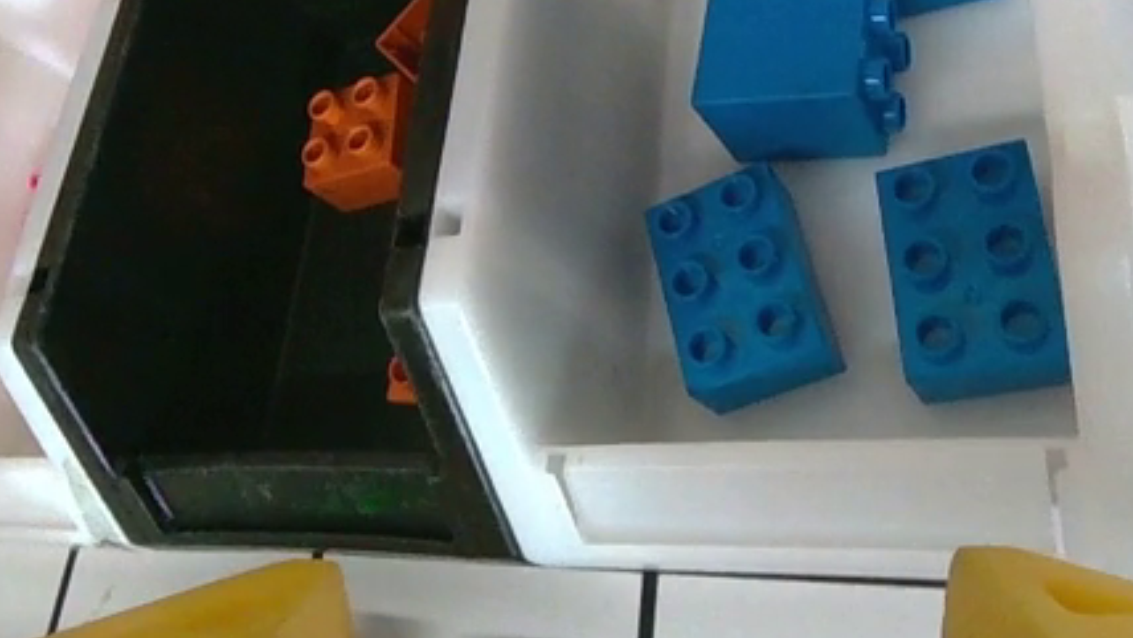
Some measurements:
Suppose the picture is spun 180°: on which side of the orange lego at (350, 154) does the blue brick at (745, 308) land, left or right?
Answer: left
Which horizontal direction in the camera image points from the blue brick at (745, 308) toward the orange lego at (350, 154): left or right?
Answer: left
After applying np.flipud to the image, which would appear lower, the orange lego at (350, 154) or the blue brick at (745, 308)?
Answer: the orange lego
